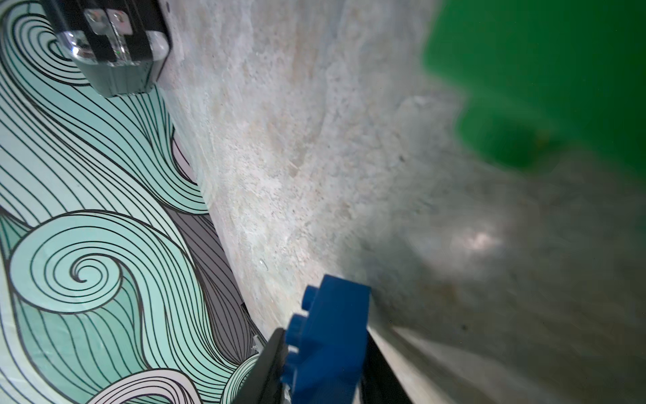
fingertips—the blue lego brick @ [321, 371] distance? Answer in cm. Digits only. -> 2.4
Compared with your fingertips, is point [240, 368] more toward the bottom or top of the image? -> bottom
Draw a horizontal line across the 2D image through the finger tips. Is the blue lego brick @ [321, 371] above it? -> no
